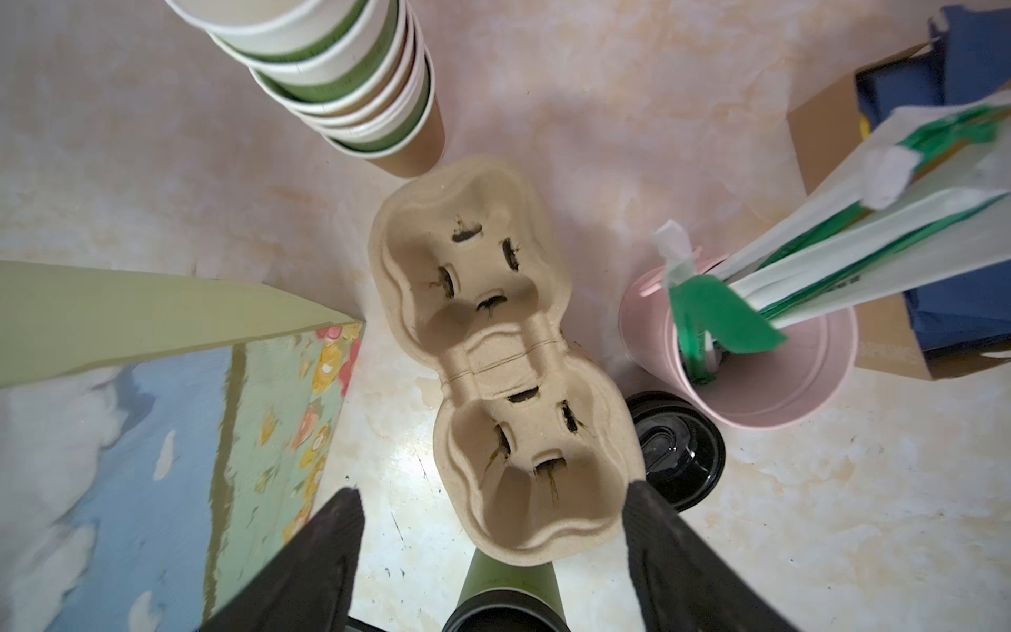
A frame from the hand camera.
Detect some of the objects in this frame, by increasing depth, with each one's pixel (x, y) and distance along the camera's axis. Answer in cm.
1. painted box: [144, 495]; 13.8 cm
2. stacked paper cup: [359, 73]; 16.8 cm
3. pink bucket: [784, 385]; 21.4 cm
4. green cup: [498, 596]; 21.4 cm
5. cardboard cup carrier: [537, 451]; 23.6 cm
6. cardboard box: [825, 129]; 26.5 cm
7. black plastic lid: [683, 451]; 29.5 cm

